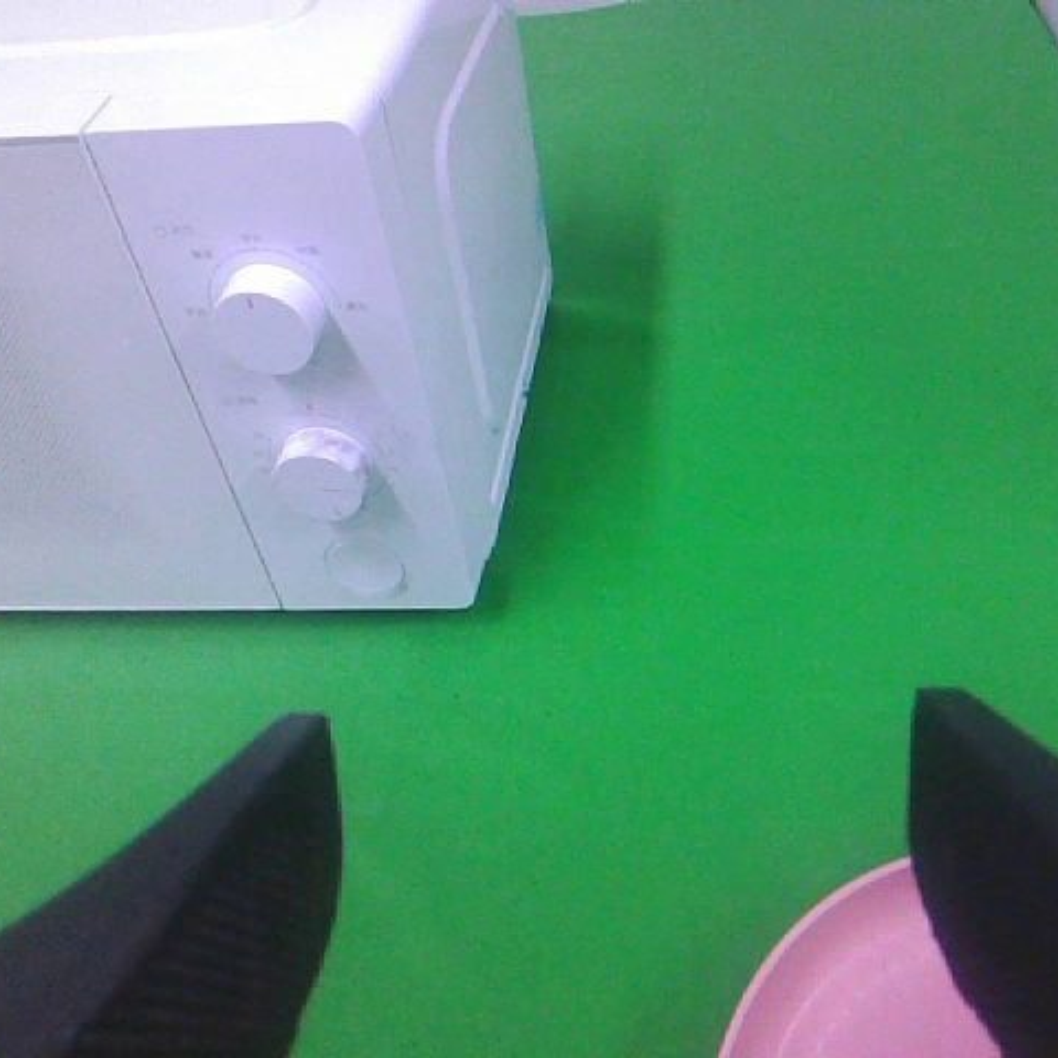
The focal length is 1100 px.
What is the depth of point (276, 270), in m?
0.386
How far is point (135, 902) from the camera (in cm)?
8.0
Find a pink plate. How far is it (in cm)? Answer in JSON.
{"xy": [854, 986], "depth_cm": 38.0}
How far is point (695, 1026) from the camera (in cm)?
37.6
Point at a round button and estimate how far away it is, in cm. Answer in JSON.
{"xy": [270, 314], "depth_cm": 38.1}
